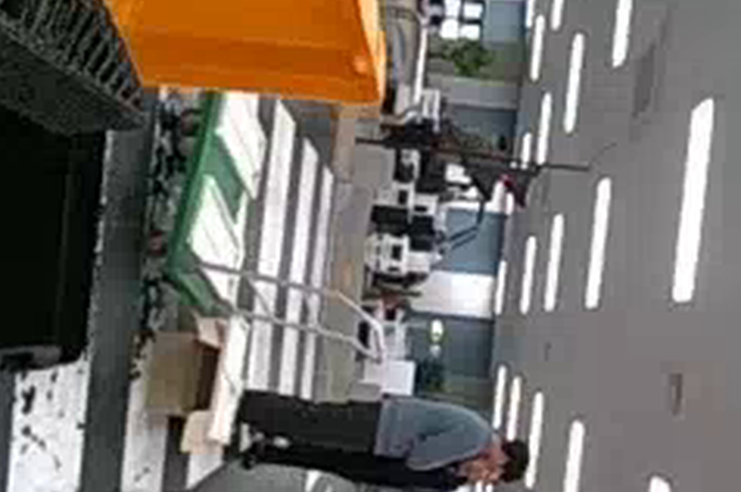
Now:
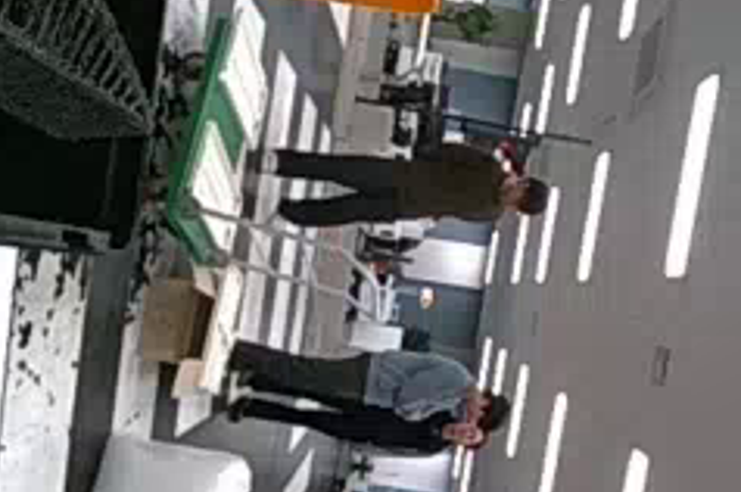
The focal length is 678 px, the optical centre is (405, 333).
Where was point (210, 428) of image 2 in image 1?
[223, 476]
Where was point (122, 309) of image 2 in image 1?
[128, 366]
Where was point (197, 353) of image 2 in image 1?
[205, 404]
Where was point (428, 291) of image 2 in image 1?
[437, 324]
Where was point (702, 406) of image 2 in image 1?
[719, 432]
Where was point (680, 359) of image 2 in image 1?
[694, 384]
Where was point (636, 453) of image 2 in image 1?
[656, 481]
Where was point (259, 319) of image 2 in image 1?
[268, 366]
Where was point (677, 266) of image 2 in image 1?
[684, 290]
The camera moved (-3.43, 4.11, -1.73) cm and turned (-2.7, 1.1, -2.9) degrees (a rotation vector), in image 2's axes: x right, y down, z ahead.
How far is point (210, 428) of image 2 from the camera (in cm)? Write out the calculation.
In image 1: (223, 476)
Lens distortion: small
Corrected for the turn = (223, 476) rotated by (2.7, -1.1, 2.9) degrees = (204, 434)
Shift in x = 204 - 210 = -6 px, too small to triangulate
Depth ~ 413.5 cm
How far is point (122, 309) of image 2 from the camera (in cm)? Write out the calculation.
In image 1: (128, 366)
Lens distortion: small
Corrected for the turn = (128, 366) rotated by (2.7, -1.1, 2.9) degrees = (112, 320)
Shift in y = 320 - 309 = 11 px
Pixels from centre = 320 - 333 = -13 px
Depth = (focal length * move down - pixels from centre * move ahead) / shift = (678 * 4.11 - (-13) * (-1.73)) / 11 = (2786.58 - 22.49) / 11 = 2764.09 / 11 = 251.3 cm
